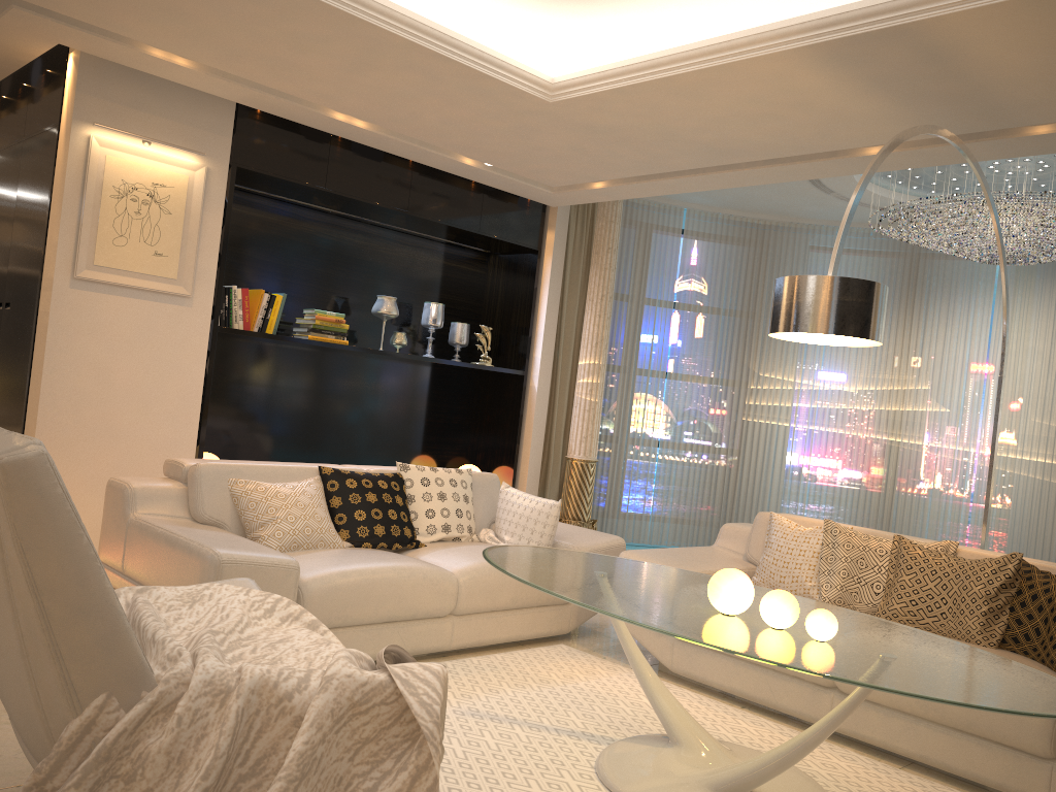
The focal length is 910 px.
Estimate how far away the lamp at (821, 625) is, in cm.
263.9
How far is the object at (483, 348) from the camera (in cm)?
671.2
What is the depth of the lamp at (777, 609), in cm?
273.9
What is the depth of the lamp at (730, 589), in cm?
286.4
